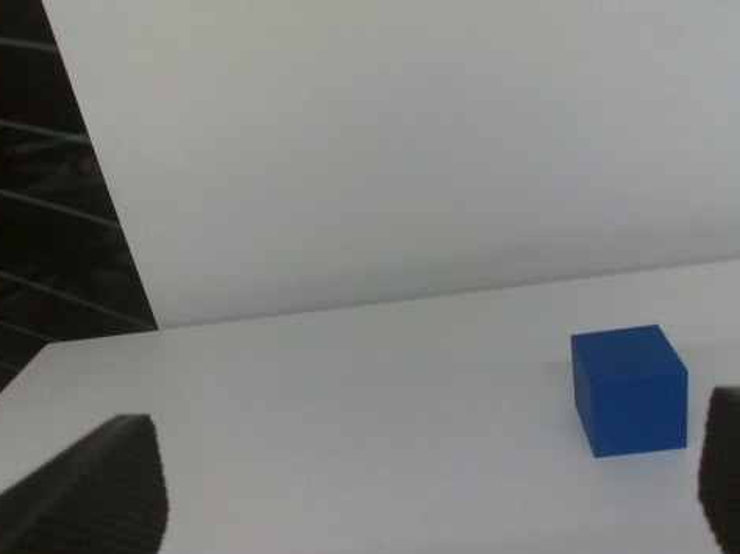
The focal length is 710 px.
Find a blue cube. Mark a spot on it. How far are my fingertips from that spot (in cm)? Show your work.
Where the fingertips would meet: at (425, 465), depth ≈ 11.9 cm
Blue cube: at (629, 373), depth ≈ 37.1 cm
Ahead = object depth − fingertip depth = 37.1 − 11.9 = 25.2 cm
Right of the fingertips ≈ 11.5 cm
Down from the fingertips ≈ 1.7 cm
Total distance = √(ahead² + right² + down²) = √(25.2² + 11.5² + 1.7²) = 27.8 cm
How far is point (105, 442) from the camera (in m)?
0.104
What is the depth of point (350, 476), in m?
0.407
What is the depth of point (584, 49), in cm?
55.4
